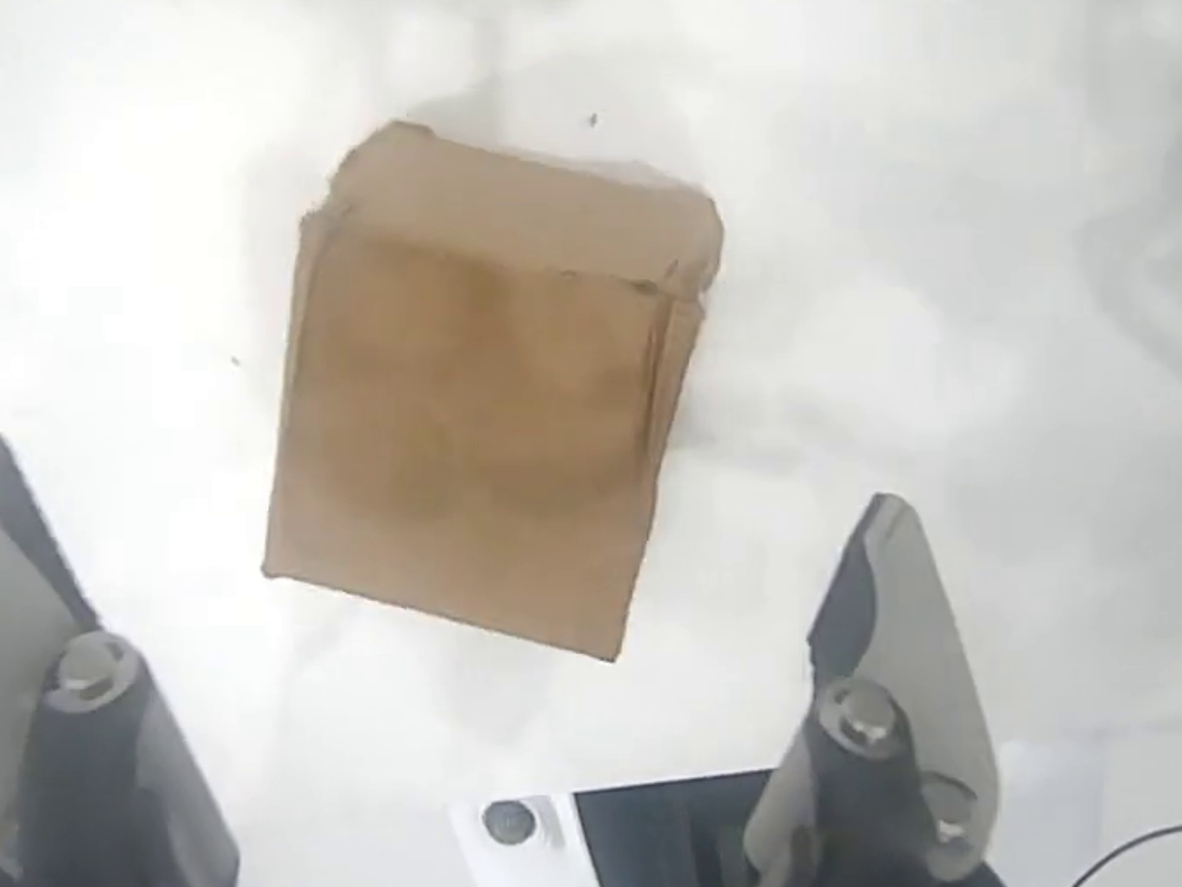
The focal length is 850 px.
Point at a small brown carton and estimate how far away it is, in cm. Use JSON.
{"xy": [476, 417], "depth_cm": 14.7}
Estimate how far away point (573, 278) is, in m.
0.13
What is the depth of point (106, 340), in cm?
24.7
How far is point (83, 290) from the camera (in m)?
0.24
